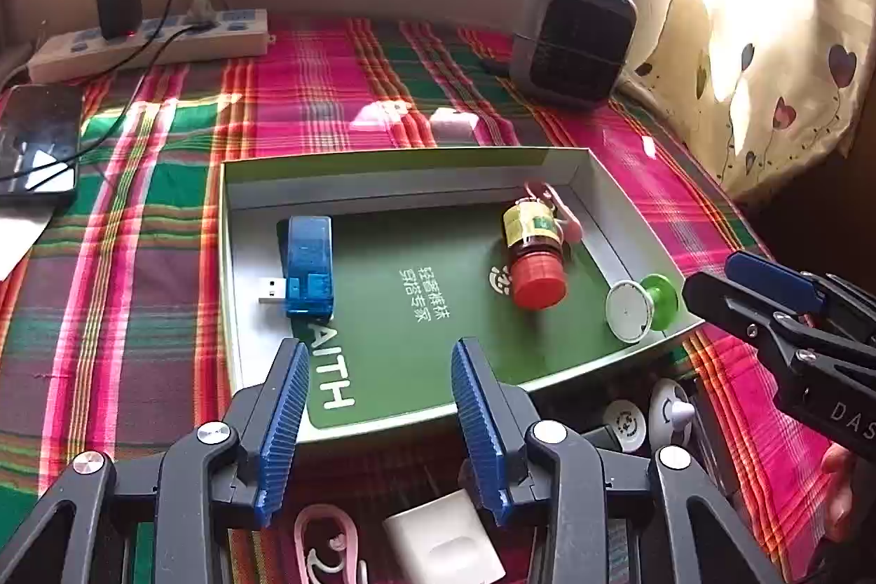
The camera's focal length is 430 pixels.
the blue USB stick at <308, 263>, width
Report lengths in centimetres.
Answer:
2.3
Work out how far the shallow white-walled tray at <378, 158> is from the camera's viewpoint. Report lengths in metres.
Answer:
0.235
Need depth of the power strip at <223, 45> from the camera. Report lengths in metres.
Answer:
0.357
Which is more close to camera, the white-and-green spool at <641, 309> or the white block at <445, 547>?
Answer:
white block
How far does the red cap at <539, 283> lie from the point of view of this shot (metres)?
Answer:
0.195
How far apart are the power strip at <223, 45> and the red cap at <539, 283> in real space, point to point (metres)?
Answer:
0.339
